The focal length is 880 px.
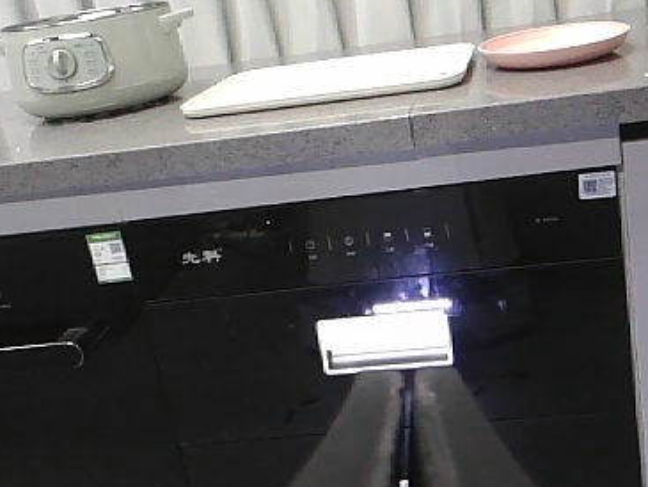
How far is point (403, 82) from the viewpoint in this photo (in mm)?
1084

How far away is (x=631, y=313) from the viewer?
1.01 meters

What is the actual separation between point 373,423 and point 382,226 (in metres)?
0.94

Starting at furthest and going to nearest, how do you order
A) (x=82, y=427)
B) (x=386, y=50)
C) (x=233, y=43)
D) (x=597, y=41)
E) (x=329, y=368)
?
(x=233, y=43) > (x=386, y=50) > (x=82, y=427) > (x=329, y=368) > (x=597, y=41)

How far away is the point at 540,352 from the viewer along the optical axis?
1.06 metres

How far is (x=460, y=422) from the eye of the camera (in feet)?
0.33

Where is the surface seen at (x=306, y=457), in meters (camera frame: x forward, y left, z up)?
(1.172, 0.022, -0.281)

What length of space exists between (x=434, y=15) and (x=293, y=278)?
2.291 ft

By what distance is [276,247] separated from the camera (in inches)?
42.05

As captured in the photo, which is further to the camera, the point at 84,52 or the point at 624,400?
the point at 84,52

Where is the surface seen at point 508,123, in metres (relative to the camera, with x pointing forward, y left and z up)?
(0.944, -0.201, 0.131)

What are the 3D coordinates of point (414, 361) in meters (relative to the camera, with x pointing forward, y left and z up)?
(1.092, -0.112, -0.147)

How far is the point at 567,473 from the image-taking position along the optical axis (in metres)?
1.11

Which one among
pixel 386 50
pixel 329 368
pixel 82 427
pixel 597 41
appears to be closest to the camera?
pixel 597 41

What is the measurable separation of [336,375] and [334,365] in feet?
0.05

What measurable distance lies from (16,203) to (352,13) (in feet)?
2.40

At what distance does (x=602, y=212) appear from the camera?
0.98 metres

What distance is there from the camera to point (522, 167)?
97.5 centimetres

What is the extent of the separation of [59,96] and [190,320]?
1.226 ft

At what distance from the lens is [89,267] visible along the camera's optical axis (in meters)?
1.12

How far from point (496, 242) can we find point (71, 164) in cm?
50.3

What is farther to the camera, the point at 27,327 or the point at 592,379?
the point at 27,327

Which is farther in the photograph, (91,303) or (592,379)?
(91,303)
